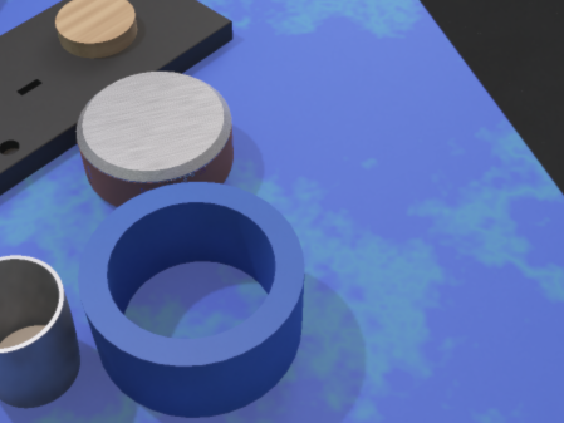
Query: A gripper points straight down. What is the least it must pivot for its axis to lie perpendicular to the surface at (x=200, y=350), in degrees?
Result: 0
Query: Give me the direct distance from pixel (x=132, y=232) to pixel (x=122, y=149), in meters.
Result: 0.063
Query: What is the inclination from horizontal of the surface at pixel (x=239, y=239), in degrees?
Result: 90
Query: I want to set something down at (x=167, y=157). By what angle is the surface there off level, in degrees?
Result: 0
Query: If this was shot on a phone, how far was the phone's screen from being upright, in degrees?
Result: 50
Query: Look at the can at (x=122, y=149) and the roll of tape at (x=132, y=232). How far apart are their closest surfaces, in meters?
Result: 0.019
